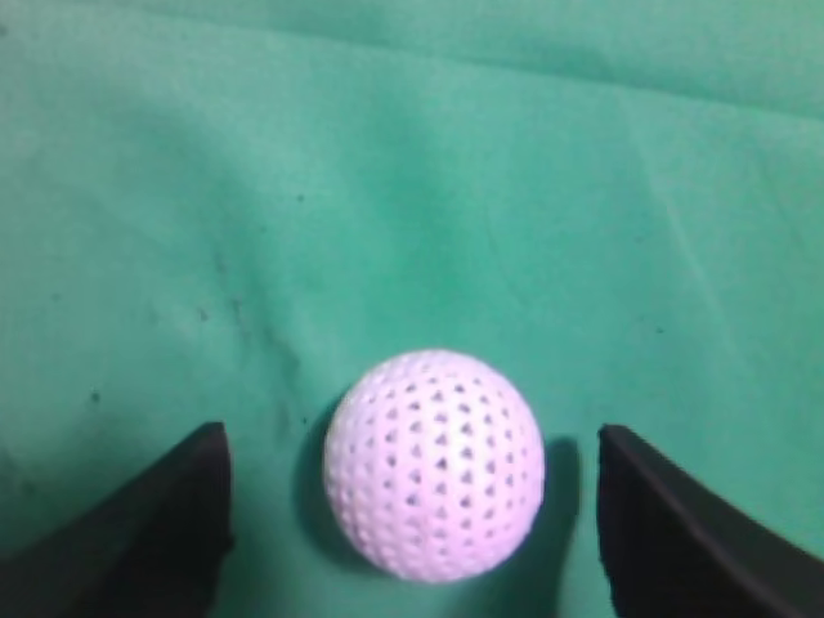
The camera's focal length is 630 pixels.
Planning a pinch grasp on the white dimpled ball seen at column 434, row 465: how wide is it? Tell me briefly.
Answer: 4.0 cm wide.
